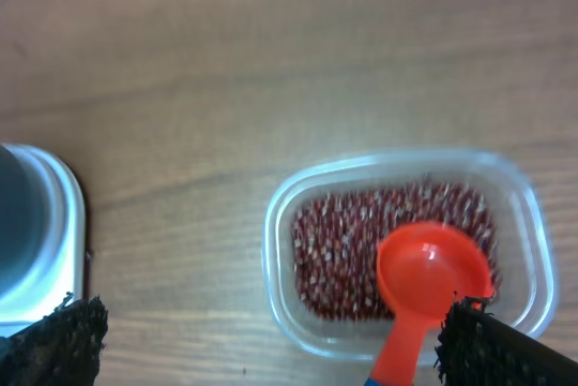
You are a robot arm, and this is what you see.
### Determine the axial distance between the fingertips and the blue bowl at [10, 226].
Still 5.4 inches.

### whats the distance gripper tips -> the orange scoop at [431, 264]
Distance is 6.6 inches.

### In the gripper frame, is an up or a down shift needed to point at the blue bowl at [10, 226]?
In the end effector's frame, the vertical direction toward the blue bowl at [10, 226] is down.

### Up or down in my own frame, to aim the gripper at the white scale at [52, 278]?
In the gripper's frame, pointing straight at the white scale at [52, 278] requires the gripper to move down.

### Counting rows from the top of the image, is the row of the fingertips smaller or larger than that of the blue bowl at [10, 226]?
The row number is larger for the fingertips.

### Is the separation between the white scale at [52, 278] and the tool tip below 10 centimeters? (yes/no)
no

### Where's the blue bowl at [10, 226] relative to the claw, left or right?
That's left.

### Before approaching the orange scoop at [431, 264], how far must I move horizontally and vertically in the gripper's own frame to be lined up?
Move 4.0 inches to the right and 2.7 inches down.

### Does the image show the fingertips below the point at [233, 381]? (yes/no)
No.

